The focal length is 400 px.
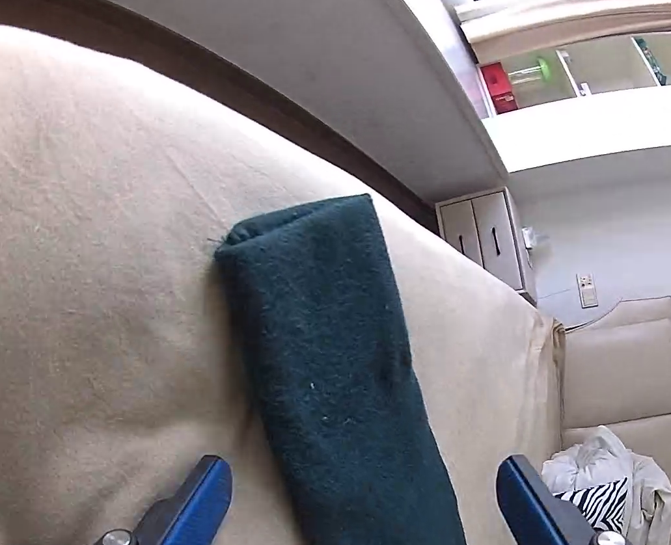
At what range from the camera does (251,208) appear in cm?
13.8

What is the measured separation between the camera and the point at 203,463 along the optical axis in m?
0.093

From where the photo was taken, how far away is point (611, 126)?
55.28 inches

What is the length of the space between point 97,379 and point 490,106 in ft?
6.834

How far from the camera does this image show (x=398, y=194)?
1.574 m

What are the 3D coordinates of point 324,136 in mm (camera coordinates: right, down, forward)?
(-39, -431, 1213)

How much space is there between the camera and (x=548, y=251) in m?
1.841

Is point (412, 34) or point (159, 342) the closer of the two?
point (159, 342)

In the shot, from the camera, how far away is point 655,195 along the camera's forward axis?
155.5 cm

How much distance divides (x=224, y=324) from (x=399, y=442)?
10.2 centimetres

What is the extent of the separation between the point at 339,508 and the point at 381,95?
1.152 m

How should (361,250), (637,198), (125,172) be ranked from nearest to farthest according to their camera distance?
(125,172) → (361,250) → (637,198)

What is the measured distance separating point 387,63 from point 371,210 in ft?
3.119

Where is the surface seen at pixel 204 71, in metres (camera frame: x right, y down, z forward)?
(-0.315, -0.494, 0.840)

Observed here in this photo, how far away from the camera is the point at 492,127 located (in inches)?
66.62

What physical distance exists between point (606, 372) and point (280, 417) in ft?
5.890

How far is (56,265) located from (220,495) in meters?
0.071

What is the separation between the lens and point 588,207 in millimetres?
1763

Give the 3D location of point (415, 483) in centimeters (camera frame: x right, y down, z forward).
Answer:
(3.9, 10.2, 17.2)

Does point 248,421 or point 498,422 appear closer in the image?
point 248,421

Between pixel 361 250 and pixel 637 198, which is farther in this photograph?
pixel 637 198

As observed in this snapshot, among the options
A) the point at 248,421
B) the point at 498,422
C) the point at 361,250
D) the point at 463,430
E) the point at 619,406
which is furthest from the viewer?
the point at 619,406

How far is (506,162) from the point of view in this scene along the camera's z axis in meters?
1.664
